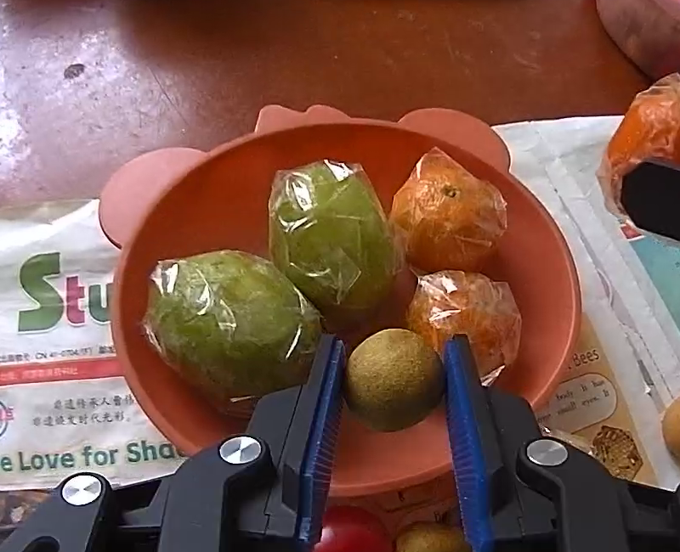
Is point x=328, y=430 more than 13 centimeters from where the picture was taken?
nope

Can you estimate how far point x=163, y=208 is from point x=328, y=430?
About 10.6 centimeters, straight-line.

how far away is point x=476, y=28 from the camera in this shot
I'd say 29.0 centimeters.

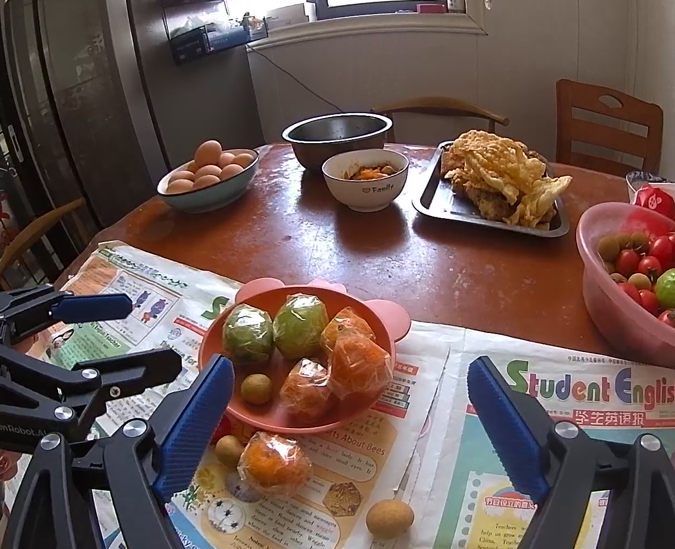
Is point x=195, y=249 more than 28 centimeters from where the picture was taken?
yep

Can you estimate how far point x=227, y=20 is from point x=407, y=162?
About 81.0 centimeters, straight-line.

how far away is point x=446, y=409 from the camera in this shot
I'd say 21.2 centimeters.

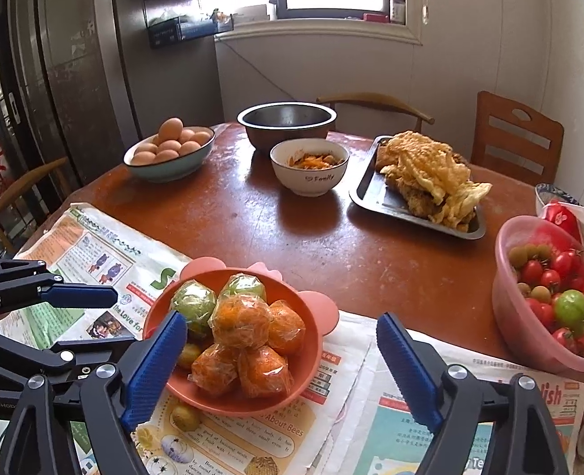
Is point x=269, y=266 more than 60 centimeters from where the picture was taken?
nope

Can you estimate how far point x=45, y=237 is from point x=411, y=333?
About 56.6 centimeters, straight-line.

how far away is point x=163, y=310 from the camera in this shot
I'd say 22.8 centimeters.

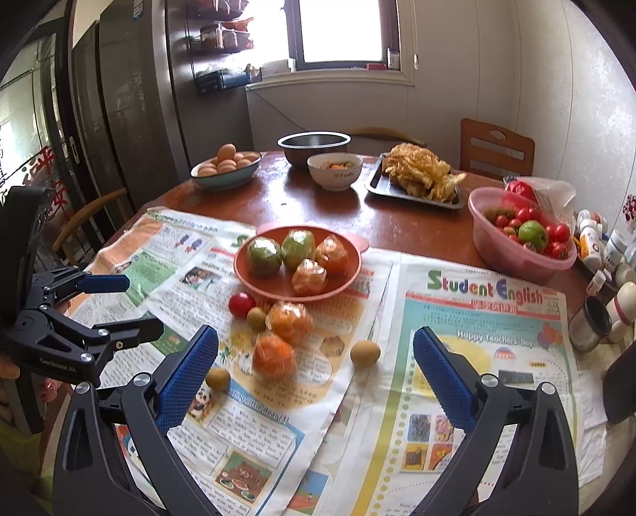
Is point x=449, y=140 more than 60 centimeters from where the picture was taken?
yep

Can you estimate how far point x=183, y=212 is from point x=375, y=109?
About 106.5 centimeters, straight-line.

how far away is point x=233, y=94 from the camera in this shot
I'd say 97.2 centimeters.

